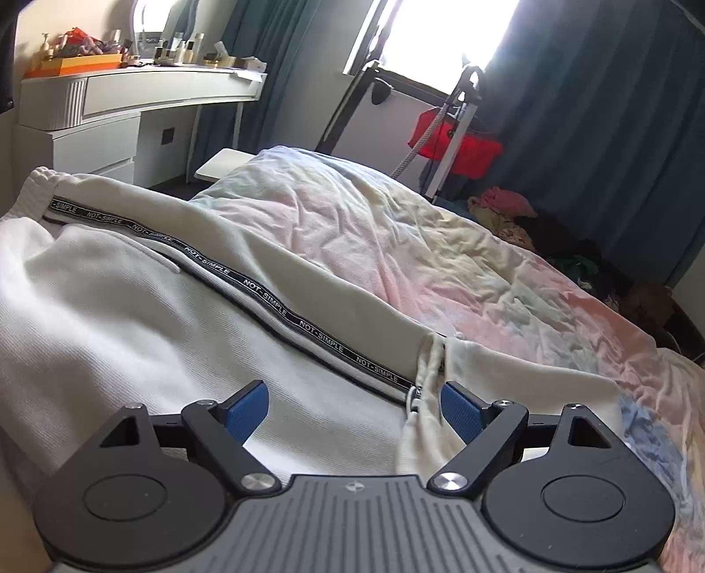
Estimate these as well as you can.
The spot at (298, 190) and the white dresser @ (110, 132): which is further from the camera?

white dresser @ (110, 132)

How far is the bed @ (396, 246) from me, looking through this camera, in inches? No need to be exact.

20

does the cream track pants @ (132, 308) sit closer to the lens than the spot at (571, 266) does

Yes.

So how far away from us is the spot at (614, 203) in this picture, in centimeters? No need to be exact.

139

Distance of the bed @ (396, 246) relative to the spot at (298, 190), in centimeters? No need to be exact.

18

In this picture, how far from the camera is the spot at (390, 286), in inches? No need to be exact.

16

